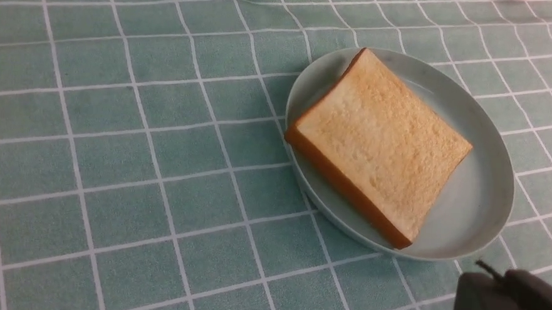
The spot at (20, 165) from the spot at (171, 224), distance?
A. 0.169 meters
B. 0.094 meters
B

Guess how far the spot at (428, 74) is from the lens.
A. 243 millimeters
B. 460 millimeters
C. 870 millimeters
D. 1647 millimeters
B

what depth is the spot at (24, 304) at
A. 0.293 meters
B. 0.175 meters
A

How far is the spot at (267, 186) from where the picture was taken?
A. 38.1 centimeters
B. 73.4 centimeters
A

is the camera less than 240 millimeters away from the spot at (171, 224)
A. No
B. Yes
A

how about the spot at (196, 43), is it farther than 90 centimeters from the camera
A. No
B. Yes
A

